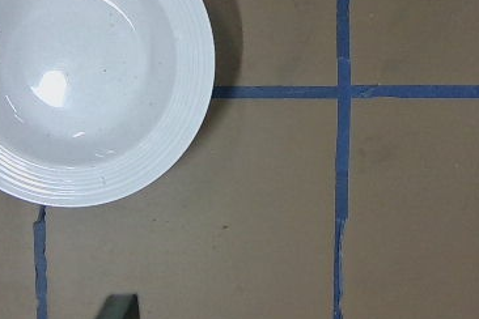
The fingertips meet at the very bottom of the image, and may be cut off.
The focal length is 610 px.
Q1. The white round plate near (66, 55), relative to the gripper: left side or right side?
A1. left

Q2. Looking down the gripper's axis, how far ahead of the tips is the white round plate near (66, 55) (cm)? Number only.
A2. 32.1

